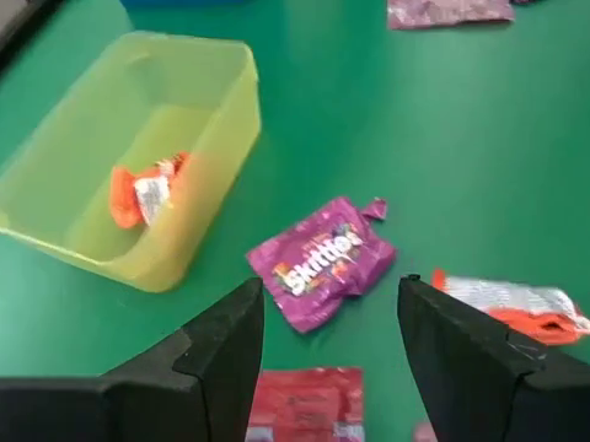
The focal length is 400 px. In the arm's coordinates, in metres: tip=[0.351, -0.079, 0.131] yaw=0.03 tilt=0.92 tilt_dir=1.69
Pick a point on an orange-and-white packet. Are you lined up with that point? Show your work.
Orange-and-white packet: at (514, 305)
Spot straight below the gripper: (342, 385)
Error right in the image: about 0.095 m
Error up in the image: about 0.035 m
Image right, in the arm's axes = (cos(yaw), sin(yaw)) = (cos(0.03), sin(0.03)) = (1.000, 0.030)
Image up, in the arm's axes = (-sin(yaw), cos(yaw)) = (-0.030, 1.000)
Move = error right * image right + error up * image up = 0.095 * (1.000, 0.030) + 0.035 * (-0.030, 1.000) = (0.094, 0.038) m
New position = tip + move = (0.351, -0.079) + (0.094, 0.038) = (0.445, -0.041) m
Distance to move = sqrt(0.094^2 + 0.038^2) = 0.101 m
Lined up (within 0.02 m)? 0.101 >= 0.02, so no
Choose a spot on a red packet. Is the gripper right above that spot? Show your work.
Red packet: at (311, 399)
Spot straight below the gripper: (342, 385)
Error right in the image: about -0.017 m
Error up in the image: about -0.007 m
Image right, in the arm's axes = (cos(yaw), sin(yaw)) = (cos(0.03), sin(0.03)) = (1.000, 0.030)
Image up, in the arm's axes = (-sin(yaw), cos(yaw)) = (-0.030, 1.000)
Move = error right * image right + error up * image up = -0.017 * (1.000, 0.030) + (-0.007) * (-0.030, 1.000) = (-0.017, -0.008) m
New position = tip + move = (0.351, -0.079) + (-0.017, -0.008) = (0.334, -0.087) m
Distance to move = sqrt((-0.017)^2 + (-0.008)^2) = 0.019 m
Lined up (within 0.02 m)? 0.019 < 0.02, so yes
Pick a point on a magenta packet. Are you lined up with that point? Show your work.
Magenta packet: at (323, 260)
Spot straight below the gripper: (342, 385)
Error right in the image: about -0.007 m
Error up in the image: about 0.072 m
Image right, in the arm's axes = (cos(yaw), sin(yaw)) = (cos(0.03), sin(0.03)) = (1.000, 0.030)
Image up, in the arm's axes = (-sin(yaw), cos(yaw)) = (-0.030, 1.000)
Move = error right * image right + error up * image up = -0.007 * (1.000, 0.030) + 0.072 * (-0.030, 1.000) = (-0.009, 0.072) m
New position = tip + move = (0.351, -0.079) + (-0.009, 0.072) = (0.342, -0.007) m
Distance to move = sqrt((-0.009)^2 + 0.072^2) = 0.073 m
Lined up (within 0.02 m)? 0.073 >= 0.02, so no
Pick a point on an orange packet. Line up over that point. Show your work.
Orange packet: at (146, 189)
Spot straight below the gripper: (342, 385)
Error right in the image: about -0.125 m
Error up in the image: about 0.124 m
Image right, in the arm's axes = (cos(yaw), sin(yaw)) = (cos(0.03), sin(0.03)) = (1.000, 0.030)
Image up, in the arm's axes = (-sin(yaw), cos(yaw)) = (-0.030, 1.000)
Move = error right * image right + error up * image up = -0.125 * (1.000, 0.030) + 0.124 * (-0.030, 1.000) = (-0.129, 0.120) m
New position = tip + move = (0.351, -0.079) + (-0.129, 0.120) = (0.222, 0.041) m
Distance to move = sqrt((-0.129)^2 + 0.120^2) = 0.176 m
Lined up before the move (within 0.02 m)? 0.176 >= 0.02, so no
